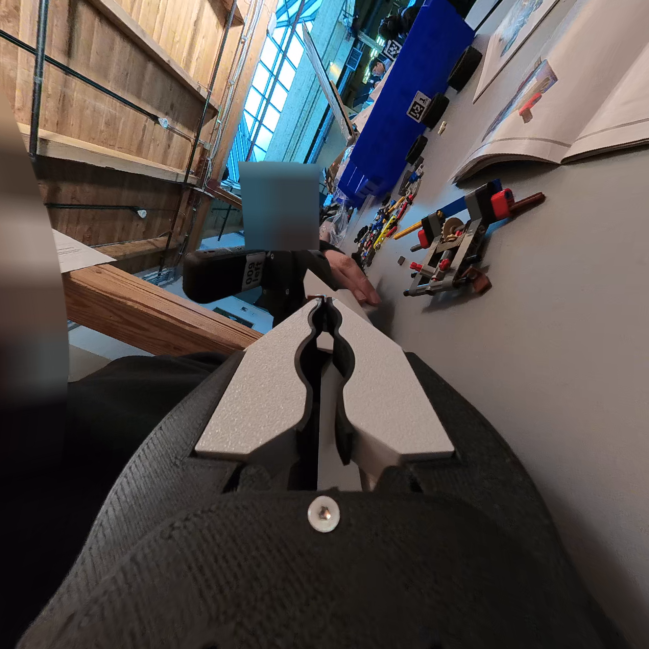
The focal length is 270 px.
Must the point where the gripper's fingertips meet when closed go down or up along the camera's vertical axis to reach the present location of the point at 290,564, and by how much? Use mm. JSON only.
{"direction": "down", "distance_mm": 53}

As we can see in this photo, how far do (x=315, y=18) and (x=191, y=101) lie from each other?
2806mm

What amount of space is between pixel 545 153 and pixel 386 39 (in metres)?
4.88

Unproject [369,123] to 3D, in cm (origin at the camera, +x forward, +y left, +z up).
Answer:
(49.3, -8.2, 36.3)

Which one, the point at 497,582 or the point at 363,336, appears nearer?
the point at 497,582

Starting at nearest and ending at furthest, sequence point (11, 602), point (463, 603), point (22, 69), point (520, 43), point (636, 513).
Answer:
point (463, 603), point (636, 513), point (11, 602), point (520, 43), point (22, 69)

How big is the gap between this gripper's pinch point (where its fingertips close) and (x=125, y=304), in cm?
98.3

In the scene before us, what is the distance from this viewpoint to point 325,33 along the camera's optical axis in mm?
4882

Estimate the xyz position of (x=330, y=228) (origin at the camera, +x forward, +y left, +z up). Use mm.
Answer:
(1048, -21, 369)

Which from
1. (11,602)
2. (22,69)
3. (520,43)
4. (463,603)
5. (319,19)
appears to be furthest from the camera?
(319,19)

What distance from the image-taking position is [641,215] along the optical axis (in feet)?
0.31

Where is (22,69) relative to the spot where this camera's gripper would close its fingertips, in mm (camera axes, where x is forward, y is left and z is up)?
(2016, 2406, 2014)

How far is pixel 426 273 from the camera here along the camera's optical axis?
18.2cm

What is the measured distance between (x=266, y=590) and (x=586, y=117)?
218 millimetres

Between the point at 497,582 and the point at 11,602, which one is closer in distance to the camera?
the point at 497,582

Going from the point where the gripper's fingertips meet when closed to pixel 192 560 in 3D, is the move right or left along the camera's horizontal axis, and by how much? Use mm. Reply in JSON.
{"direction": "left", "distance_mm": 21}

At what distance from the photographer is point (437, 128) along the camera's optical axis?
426 millimetres

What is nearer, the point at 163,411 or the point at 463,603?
the point at 463,603

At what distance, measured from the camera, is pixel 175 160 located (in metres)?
4.46

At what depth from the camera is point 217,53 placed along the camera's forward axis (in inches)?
164.02

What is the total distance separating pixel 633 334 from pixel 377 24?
704.8 cm

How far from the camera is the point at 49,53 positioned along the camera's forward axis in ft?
7.50

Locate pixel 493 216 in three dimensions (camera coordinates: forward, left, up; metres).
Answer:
(0.164, -0.101, 0.065)

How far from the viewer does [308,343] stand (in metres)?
0.10

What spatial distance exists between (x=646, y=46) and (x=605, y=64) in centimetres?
1.3

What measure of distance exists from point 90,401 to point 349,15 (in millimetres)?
7260

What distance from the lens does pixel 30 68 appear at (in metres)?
2.21
